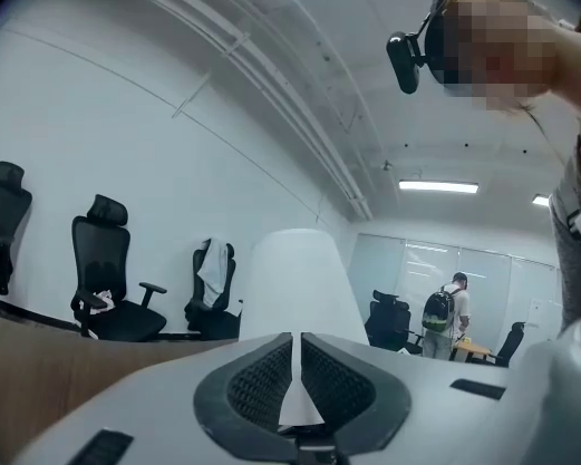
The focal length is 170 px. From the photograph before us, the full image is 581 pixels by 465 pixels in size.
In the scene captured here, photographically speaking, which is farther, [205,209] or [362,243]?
[362,243]

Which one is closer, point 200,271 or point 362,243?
point 200,271

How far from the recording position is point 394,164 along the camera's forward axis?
285.3cm

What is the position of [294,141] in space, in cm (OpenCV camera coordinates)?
(6.0, -141.8, 247.0)

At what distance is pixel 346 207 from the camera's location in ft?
12.688

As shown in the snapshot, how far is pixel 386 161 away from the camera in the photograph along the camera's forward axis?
218.5 cm

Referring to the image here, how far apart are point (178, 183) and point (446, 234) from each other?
436.7 centimetres

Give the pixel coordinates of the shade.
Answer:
[292, 280]

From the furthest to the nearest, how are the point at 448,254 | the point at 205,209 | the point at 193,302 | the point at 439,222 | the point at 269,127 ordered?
the point at 439,222
the point at 448,254
the point at 269,127
the point at 205,209
the point at 193,302

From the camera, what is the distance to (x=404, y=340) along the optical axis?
2.050 m

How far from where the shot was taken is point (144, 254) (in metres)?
1.171

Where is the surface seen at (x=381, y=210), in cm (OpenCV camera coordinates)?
(215.3, -56.3, 368.3)

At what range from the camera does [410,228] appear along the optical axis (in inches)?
124.25

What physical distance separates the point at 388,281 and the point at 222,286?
122.73 inches

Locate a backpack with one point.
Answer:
(438, 316)

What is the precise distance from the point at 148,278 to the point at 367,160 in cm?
392.8

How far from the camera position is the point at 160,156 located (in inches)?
48.29

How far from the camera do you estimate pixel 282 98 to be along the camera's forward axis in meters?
1.596

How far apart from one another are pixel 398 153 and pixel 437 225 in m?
1.693
